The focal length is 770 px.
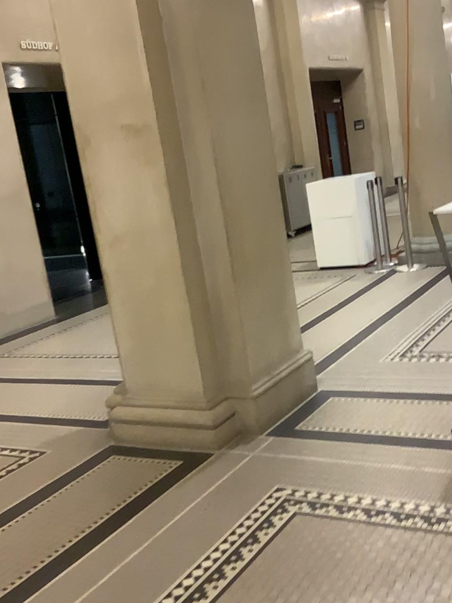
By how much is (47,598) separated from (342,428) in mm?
1784

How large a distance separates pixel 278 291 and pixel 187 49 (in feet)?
4.65

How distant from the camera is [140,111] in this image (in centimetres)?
386

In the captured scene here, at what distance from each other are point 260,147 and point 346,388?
1.54 metres

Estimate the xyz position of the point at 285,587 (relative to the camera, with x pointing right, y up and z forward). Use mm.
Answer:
(209, -1002, 2724)

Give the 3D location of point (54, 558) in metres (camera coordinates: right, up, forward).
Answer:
(-0.70, -1.05, 3.21)

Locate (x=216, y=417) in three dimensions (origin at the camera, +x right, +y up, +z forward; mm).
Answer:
(-48, -622, 4148)

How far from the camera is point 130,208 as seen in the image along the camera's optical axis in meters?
3.97

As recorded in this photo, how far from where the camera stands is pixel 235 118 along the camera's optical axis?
4.05 metres

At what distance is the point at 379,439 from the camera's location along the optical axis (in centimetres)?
387

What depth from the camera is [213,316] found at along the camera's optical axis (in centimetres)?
410

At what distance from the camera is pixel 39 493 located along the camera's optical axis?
12.7 ft

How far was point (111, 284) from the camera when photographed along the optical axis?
4137 mm

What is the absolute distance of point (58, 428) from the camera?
4.74 meters

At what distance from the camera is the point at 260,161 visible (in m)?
4.26

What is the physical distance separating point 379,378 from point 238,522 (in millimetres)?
1805

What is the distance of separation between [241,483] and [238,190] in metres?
1.53
